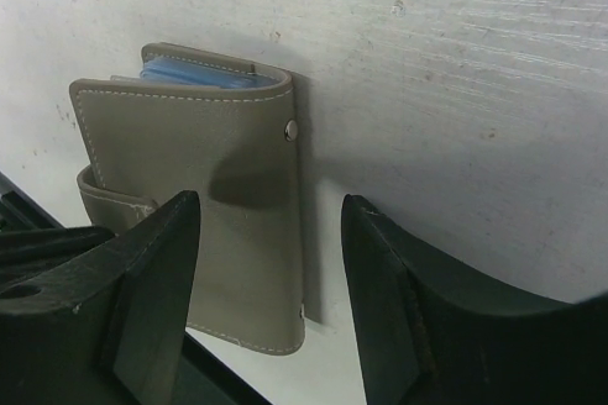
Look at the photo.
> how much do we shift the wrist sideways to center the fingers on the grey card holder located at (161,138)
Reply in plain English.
3.5 centimeters to the left.
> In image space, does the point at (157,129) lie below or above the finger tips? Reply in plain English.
In the camera image, the point at (157,129) is above the finger tips.
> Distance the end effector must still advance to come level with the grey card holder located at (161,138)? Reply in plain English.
Around 1.9 centimeters to go.
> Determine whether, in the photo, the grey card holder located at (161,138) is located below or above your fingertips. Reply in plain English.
The grey card holder located at (161,138) appears above the fingertips in the photo.
